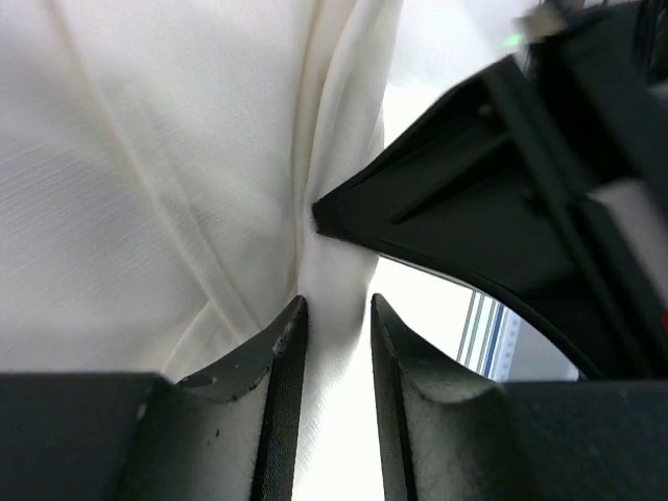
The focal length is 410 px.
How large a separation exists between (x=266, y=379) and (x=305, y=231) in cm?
9.3

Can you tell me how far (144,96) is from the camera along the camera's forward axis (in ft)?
0.375

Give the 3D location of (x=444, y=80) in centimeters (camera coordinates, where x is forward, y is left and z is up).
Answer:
(24.0, -6.1, 10.1)

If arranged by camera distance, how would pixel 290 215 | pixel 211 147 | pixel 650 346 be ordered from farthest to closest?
pixel 290 215
pixel 211 147
pixel 650 346

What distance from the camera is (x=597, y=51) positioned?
9.2 centimetres

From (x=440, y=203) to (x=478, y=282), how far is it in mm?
29

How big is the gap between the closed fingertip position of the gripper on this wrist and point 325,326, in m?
0.016

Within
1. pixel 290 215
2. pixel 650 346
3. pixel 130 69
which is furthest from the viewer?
pixel 290 215

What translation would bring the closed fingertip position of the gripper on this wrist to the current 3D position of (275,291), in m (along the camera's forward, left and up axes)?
(0.015, 0.024, 0.003)

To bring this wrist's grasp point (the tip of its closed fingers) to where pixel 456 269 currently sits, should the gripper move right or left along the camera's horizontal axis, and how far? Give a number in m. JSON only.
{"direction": "right", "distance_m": 0.035}

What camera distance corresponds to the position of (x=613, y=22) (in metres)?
0.092

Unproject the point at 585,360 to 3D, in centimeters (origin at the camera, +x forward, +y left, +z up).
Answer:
(9.0, -5.4, -2.4)

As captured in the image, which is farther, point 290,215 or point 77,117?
point 290,215

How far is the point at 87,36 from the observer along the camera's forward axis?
0.332 feet

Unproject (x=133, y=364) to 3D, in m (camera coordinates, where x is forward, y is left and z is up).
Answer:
(0.124, 0.063, -0.034)

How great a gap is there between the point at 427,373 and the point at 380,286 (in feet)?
0.467

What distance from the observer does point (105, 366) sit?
0.118 m

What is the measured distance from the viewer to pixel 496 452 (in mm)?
35

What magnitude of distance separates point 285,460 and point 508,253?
76 millimetres

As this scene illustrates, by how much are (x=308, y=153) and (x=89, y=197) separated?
0.268 ft

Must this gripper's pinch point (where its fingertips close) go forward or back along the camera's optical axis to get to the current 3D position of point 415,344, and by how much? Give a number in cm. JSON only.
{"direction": "back", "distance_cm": 5.1}

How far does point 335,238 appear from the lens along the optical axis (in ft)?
0.503

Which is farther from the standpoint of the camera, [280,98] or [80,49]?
[280,98]

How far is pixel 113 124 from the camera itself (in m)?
0.109

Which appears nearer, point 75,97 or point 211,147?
point 75,97

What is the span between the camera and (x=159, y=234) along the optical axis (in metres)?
0.124

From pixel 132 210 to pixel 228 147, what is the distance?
0.125ft
